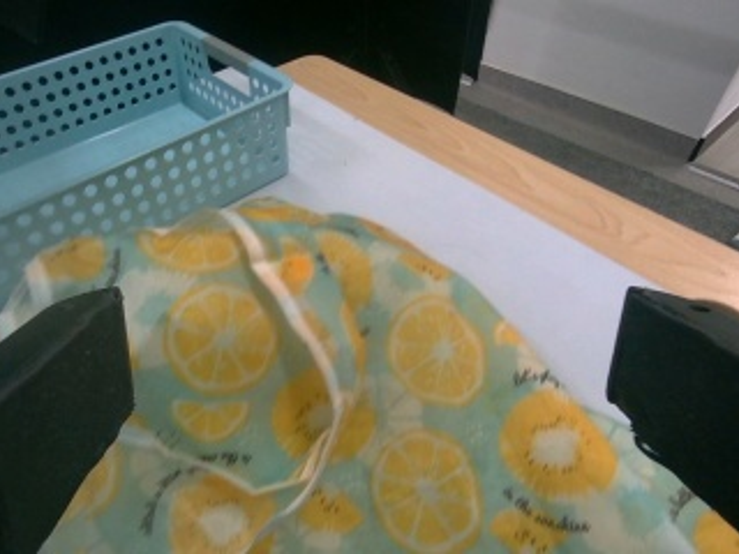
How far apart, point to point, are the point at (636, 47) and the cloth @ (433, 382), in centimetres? 160.9 cm.
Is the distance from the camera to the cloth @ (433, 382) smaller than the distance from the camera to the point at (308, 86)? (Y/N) Y.
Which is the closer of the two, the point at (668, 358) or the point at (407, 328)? The point at (668, 358).
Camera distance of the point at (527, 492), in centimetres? 22.2 cm.
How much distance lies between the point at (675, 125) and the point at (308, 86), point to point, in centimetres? 135.8 cm.
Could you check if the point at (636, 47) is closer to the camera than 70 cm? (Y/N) N.
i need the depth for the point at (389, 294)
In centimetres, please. 24.5 cm.
